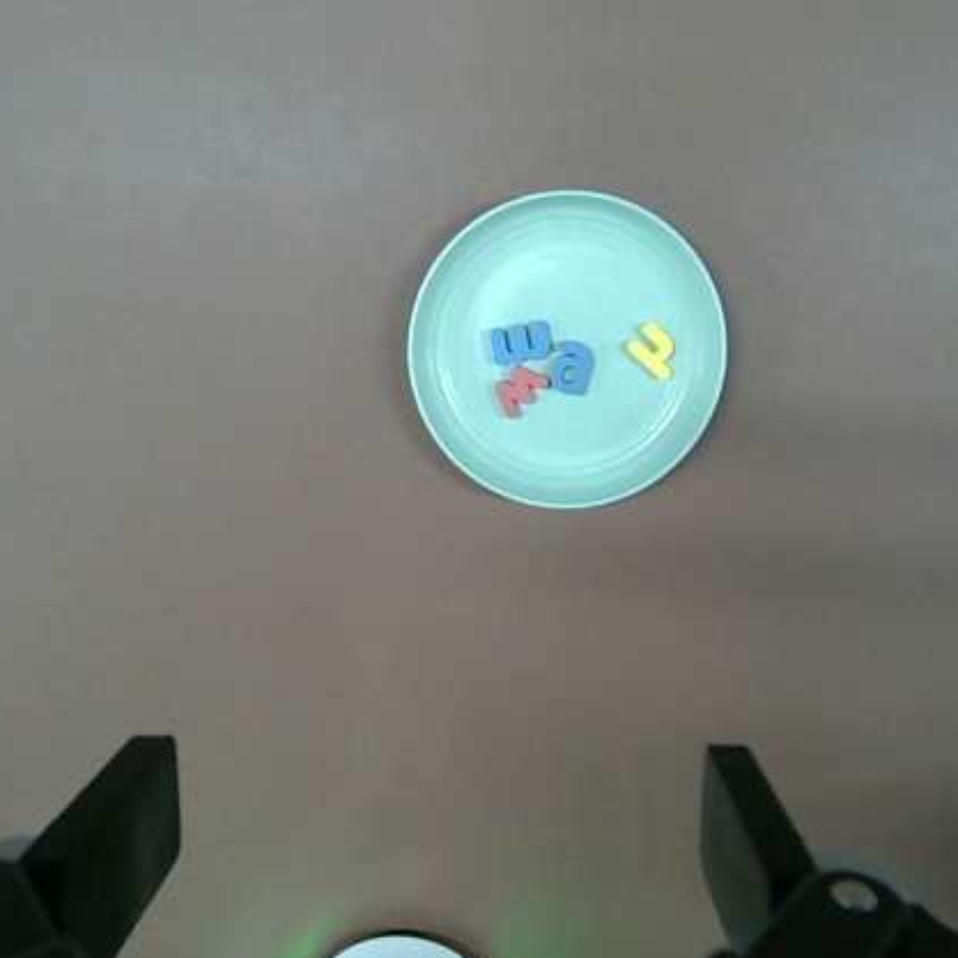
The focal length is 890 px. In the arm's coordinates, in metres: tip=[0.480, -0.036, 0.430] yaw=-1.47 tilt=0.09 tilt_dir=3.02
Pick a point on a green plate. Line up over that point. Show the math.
Green plate: at (580, 263)
Going straight down, the gripper lands at: (496, 429)
Error right in the picture ~ 0.056 m
Error up in the picture ~ 0.106 m
Picture right, in the arm's axes = (cos(yaw), sin(yaw)) = (cos(-1.47), sin(-1.47)) = (0.101, -0.995)
Picture up, in the arm's axes = (-sin(yaw), cos(yaw)) = (0.995, 0.101)
Move = error right * picture right + error up * picture up = 0.056 * (0.101, -0.995) + 0.106 * (0.995, 0.101) = (0.111, -0.045) m
Target = tip + move = (0.480, -0.036) + (0.111, -0.045) = (0.591, -0.081) m
Distance to move = sqrt(0.111**2 + (-0.045)**2) = 0.120 m
Lined up before moving (within 0.02 m)? 0.120 >= 0.02, so no
